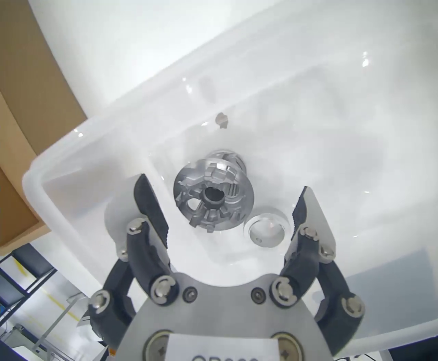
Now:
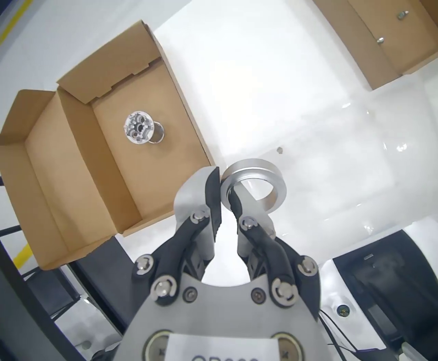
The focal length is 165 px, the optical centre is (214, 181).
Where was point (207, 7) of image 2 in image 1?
out of view
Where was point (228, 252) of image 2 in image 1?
hidden
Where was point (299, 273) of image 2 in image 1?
on the gripper
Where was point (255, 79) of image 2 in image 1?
out of view
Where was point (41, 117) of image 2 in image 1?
out of view
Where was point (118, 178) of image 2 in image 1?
out of view
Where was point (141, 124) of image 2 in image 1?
out of view
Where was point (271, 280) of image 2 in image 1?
on the gripper
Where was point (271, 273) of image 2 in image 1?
on the gripper
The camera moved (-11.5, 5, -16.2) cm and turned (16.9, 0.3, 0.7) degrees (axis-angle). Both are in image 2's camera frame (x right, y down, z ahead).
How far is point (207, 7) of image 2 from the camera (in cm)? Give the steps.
In image 1: out of view, so can't triangulate
Depth ≈ 29.7 cm
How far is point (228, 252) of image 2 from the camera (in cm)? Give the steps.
In image 1: hidden, so can't triangulate
Depth ≈ 36.0 cm
